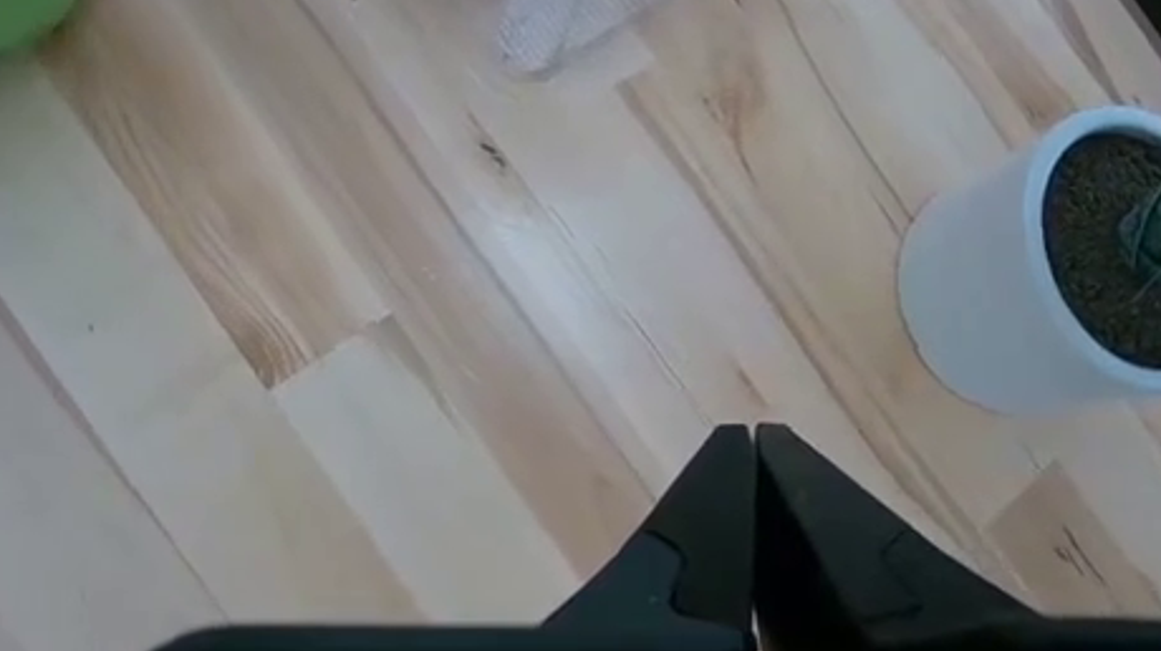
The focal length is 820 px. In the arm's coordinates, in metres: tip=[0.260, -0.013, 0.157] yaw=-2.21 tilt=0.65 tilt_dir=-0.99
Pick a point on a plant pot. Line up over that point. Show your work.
Plant pot: pixel (1008, 346)
Spot straight below the gripper: (570, 501)
Offset right in the image ≈ 0.139 m
Offset up in the image ≈ 0.050 m
Image right, in the arm's axes = (cos(yaw), sin(yaw)) = (cos(-2.21), sin(-2.21)) = (-0.597, -0.803)
Image up, in the arm's axes = (-sin(yaw), cos(yaw)) = (0.803, -0.597)
Move = offset right · image right + offset up · image up = 0.139 · (-0.597, -0.803) + 0.050 · (0.803, -0.597) = (-0.043, -0.141) m
New position = tip + move = (0.260, -0.013) + (-0.043, -0.141) = (0.217, -0.154) m
Length of the move = √((-0.043)² + (-0.141)²) = 0.147 m
Already lined up (within 0.02 m)? 0.147 ≥ 0.02, so no
